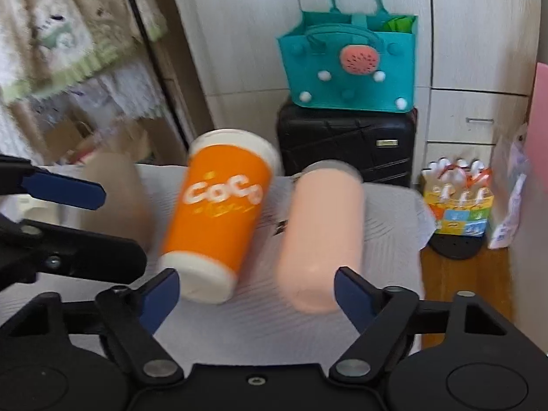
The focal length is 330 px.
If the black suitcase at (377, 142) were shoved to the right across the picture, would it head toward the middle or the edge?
the edge
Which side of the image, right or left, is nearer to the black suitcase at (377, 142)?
right
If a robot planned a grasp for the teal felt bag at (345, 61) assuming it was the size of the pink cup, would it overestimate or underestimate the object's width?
underestimate
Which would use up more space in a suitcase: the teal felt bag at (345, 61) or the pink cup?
the teal felt bag
